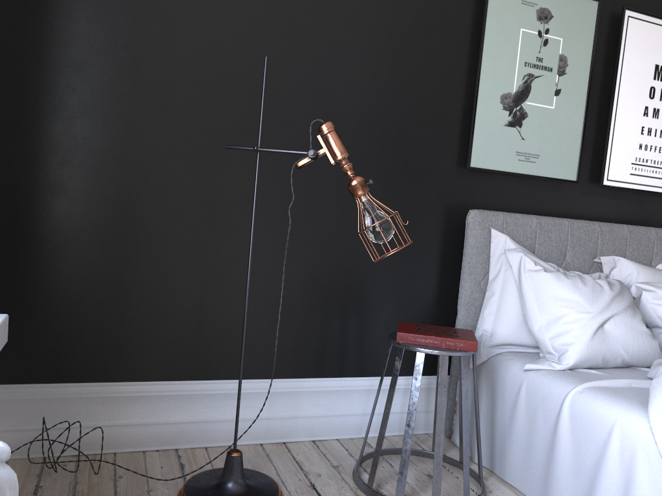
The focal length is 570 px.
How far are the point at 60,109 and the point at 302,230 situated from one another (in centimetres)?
123

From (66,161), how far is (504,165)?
2.28 metres

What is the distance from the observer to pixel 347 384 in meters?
3.10

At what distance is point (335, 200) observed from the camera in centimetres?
298

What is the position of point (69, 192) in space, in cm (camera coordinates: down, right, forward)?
(-30, -116, 253)

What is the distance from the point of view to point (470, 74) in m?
3.18

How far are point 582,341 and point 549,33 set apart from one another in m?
1.79

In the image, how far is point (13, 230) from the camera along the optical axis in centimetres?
247

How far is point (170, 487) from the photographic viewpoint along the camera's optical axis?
2.41 meters

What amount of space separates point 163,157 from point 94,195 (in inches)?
13.7

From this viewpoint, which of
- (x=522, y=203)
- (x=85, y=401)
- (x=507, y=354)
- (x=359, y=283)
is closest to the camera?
(x=85, y=401)

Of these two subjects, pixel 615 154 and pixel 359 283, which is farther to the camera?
pixel 615 154

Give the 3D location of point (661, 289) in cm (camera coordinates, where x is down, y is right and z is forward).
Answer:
(16, 178, 309)

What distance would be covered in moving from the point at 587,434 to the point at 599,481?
18 cm

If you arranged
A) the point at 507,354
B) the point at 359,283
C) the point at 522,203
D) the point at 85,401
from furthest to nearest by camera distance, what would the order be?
the point at 522,203, the point at 359,283, the point at 507,354, the point at 85,401

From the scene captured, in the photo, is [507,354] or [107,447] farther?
[507,354]

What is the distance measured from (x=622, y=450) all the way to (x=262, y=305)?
1.69 meters

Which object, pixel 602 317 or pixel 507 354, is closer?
pixel 602 317

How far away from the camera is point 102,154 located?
2561mm

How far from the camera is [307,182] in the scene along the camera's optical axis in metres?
2.91

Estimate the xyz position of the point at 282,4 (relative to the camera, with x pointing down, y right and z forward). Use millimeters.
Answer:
(-1235, -233, 2771)

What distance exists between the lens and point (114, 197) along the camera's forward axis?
8.53ft

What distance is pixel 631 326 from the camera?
2752 mm
